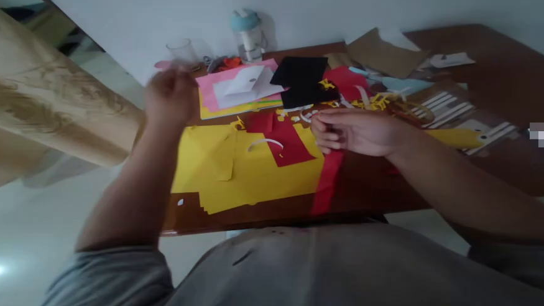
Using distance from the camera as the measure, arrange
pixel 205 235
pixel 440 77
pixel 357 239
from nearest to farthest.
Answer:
pixel 357 239, pixel 205 235, pixel 440 77

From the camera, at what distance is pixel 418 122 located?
47.7cm

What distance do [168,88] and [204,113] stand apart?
31.1cm

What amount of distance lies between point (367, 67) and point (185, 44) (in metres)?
0.591

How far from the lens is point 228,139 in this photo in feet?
1.669

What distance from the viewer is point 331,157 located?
327 millimetres

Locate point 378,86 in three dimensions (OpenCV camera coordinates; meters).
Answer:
(0.303, -0.252, 0.551)

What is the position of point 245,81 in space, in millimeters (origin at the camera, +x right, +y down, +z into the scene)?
(-83, -297, 582)

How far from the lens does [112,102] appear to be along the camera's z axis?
31.11 inches

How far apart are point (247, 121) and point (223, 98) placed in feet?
0.456

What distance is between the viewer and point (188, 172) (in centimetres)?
47.1

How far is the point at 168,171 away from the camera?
0.297 m

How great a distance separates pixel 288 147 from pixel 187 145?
0.265 metres

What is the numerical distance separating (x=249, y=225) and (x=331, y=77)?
1.878 ft

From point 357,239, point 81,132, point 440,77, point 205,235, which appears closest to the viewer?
point 357,239

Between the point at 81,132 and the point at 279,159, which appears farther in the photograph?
the point at 81,132

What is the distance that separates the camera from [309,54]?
2.133 ft

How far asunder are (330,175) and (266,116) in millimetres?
303

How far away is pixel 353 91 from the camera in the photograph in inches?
20.28

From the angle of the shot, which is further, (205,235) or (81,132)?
(81,132)

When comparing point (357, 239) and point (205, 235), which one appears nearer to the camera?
point (357, 239)

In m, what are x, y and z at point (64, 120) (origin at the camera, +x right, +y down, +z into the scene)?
(-0.946, -0.193, 0.829)

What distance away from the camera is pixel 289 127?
0.519 metres
